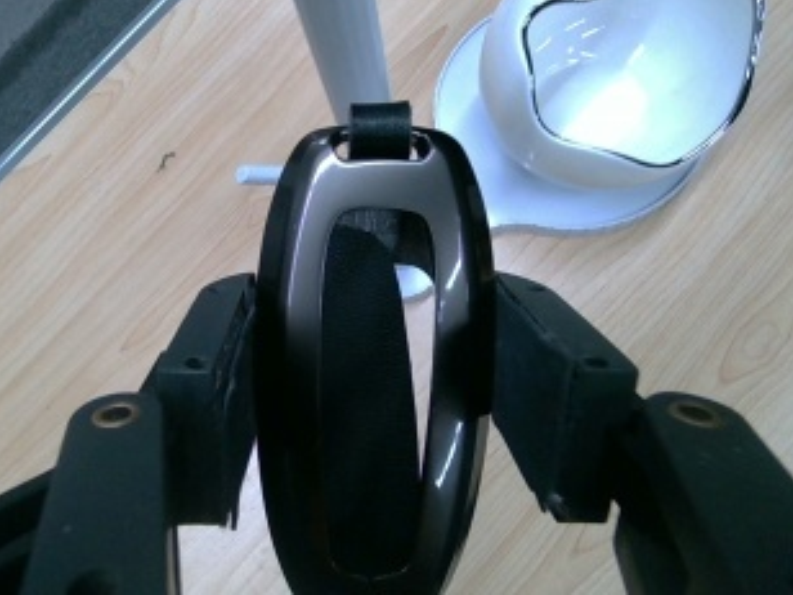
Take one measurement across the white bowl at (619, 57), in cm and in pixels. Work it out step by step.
Physical span ≈ 13.3 cm
Opposite edges: (480, 82), (750, 82)
Span in the image = 750 - 480 = 270 px
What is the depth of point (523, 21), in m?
0.271
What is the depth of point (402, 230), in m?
0.102
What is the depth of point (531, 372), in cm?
8.3
